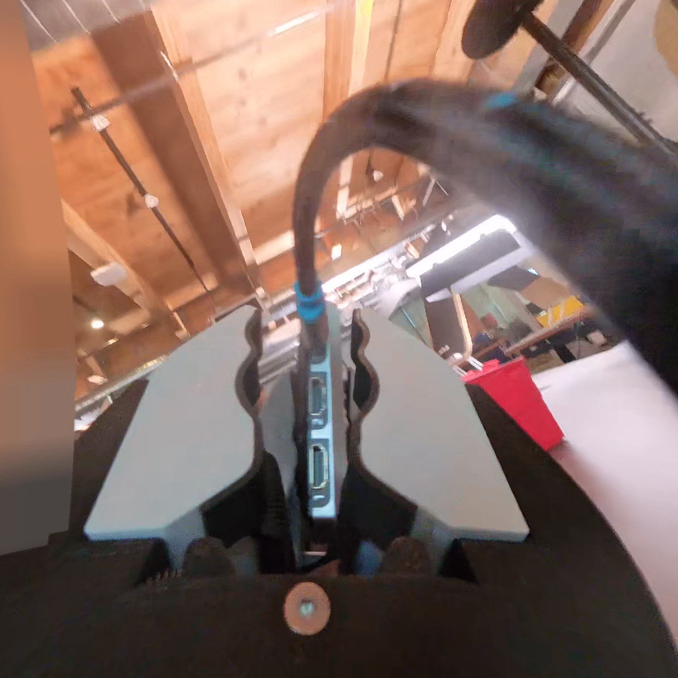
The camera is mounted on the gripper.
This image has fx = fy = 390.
spatial distance the surface at column 521, row 131 to the surface at column 128, row 239	432 cm.
less depth (the surface at column 521, row 131 vs the surface at column 153, row 450)	The surface at column 521, row 131.
depth order the surface at column 582, row 20 vs the surface at column 156, row 121 - farther	The surface at column 582, row 20.
camera proximity the surface at column 128, row 239 vs the surface at column 596, row 396	The surface at column 596, row 396.
depth of the surface at column 293, row 435	17 cm.
true distance the surface at column 582, row 20 to the surface at column 156, row 121	456 cm.
range the surface at column 596, row 396 to the surface at column 293, row 435	56 cm.
